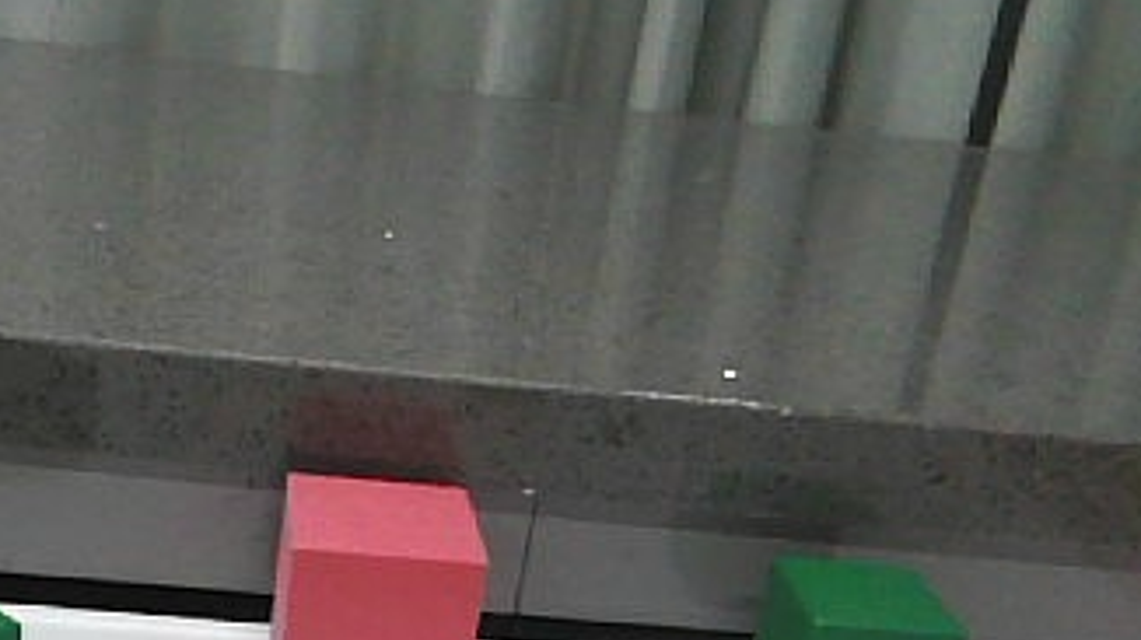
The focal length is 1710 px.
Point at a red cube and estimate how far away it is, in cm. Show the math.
Location: (383, 561)
Edge pixels: (278, 597), (477, 613)
Apparent size = √((477 - 278)² + (613 - 597)²) = 200 px
Real size ≈ 6.0 cm
Distance from the camera = focal length · real size / apparent size = 1710 · 6.0 / 200 = 51.3 cm
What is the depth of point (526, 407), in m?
0.561
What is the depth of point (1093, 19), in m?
1.159
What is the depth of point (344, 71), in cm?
115.6
